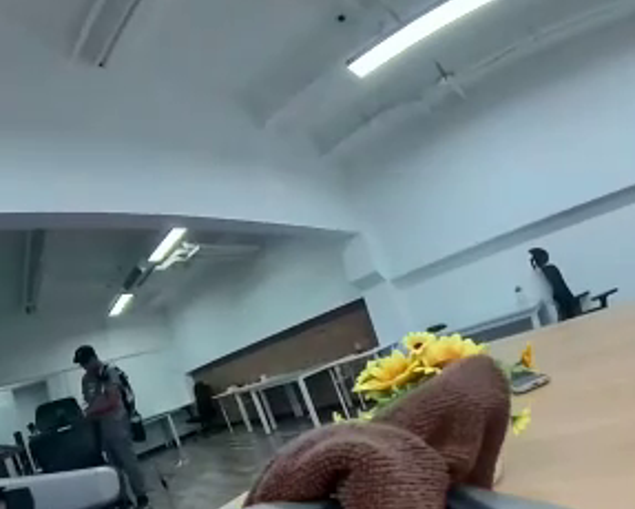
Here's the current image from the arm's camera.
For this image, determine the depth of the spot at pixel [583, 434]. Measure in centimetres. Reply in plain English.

Roughly 27cm from the viewpoint.

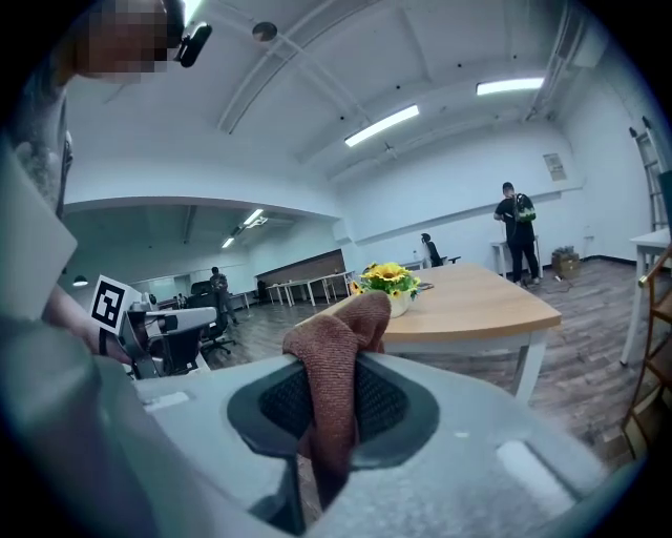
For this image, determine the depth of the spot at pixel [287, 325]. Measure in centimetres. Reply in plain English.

Roughly 308cm from the viewpoint.

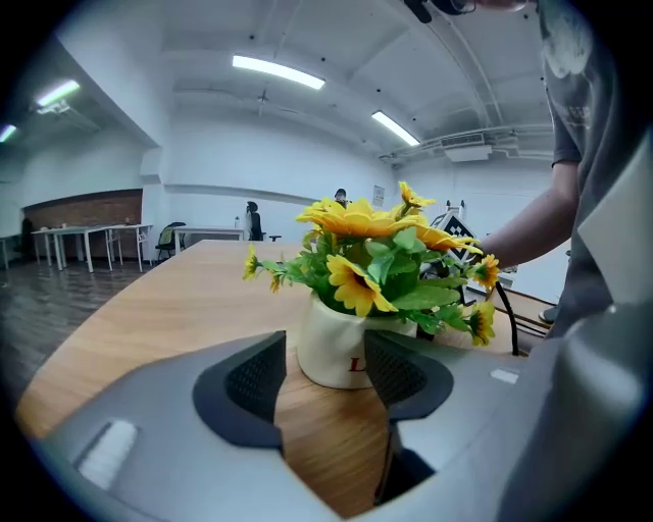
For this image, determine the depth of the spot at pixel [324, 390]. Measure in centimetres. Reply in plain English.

Roughly 11cm from the viewpoint.

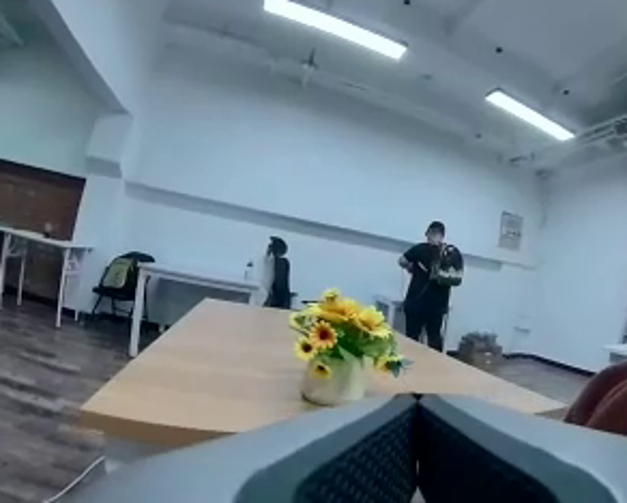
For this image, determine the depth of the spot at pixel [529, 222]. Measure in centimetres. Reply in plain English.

Roughly 419cm from the viewpoint.

